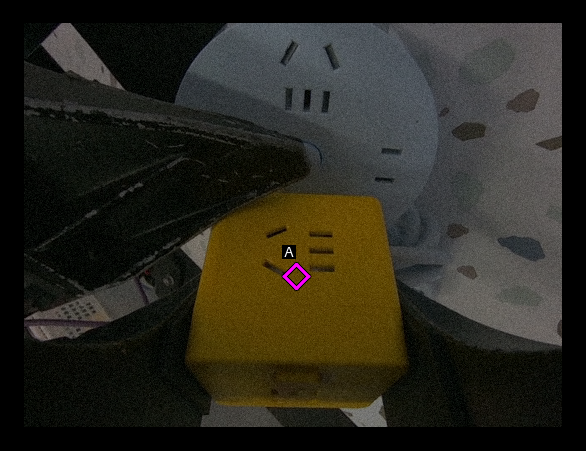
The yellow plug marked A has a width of 57 mm.
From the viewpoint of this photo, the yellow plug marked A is 97 mm away.
